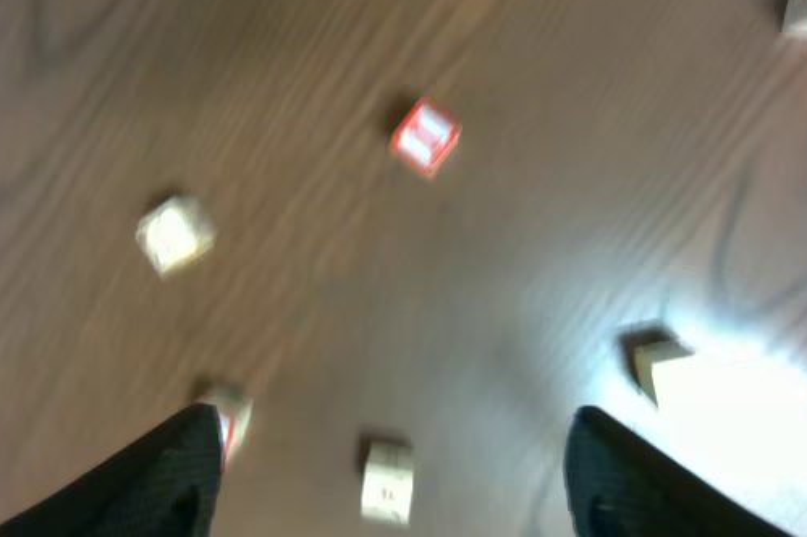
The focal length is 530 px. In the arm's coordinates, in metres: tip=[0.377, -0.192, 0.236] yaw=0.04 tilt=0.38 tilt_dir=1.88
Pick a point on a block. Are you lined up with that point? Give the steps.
Block: pixel (426, 135)
Going straight down, the gripper lands at: (428, 266)
Gap right in the image ≈ -0.002 m
Gap up in the image ≈ 0.080 m
Image right, in the arm's axes = (cos(yaw), sin(yaw)) = (cos(0.04), sin(0.04)) = (0.999, 0.040)
Image up, in the arm's axes = (-sin(yaw), cos(yaw)) = (-0.040, 0.999)
Move = gap right × image right + gap up × image up = -0.002 × (0.999, 0.040) + 0.080 × (-0.040, 0.999) = (-0.005, 0.080) m
Goal = tip + move = (0.377, -0.192) + (-0.005, 0.080) = (0.372, -0.112) m
Distance to move = √((-0.005)² + 0.080²) = 0.080 m
Lined up (within 0.02 m)? 0.080 ≥ 0.02, so no
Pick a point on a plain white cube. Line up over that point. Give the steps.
Plain white cube: pixel (387, 498)
Going straight down, the gripper lands at: (428, 266)
Gap right in the image ≈ -0.023 m
Gap up in the image ≈ -0.145 m
Image right, in the arm's axes = (cos(yaw), sin(yaw)) = (cos(0.04), sin(0.04)) = (0.999, 0.040)
Image up, in the arm's axes = (-sin(yaw), cos(yaw)) = (-0.040, 0.999)
Move = gap right × image right + gap up × image up = -0.023 × (0.999, 0.040) + (-0.145) × (-0.040, 0.999) = (-0.017, -0.146) m
Goal = tip + move = (0.377, -0.192) + (-0.017, -0.146) = (0.360, -0.338) m
Distance to move = √((-0.017)² + (-0.146)²) = 0.147 m
Lined up before moving (within 0.02 m)? 0.147 ≥ 0.02, so no
